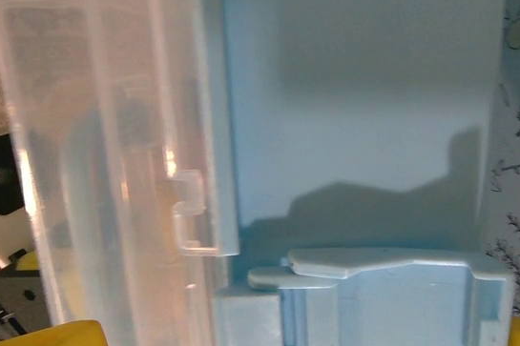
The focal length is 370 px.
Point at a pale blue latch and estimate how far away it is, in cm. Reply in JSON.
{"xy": [351, 335], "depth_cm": 8.3}
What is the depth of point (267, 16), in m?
0.085
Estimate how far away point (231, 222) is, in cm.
8.5
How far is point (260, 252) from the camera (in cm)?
9.2
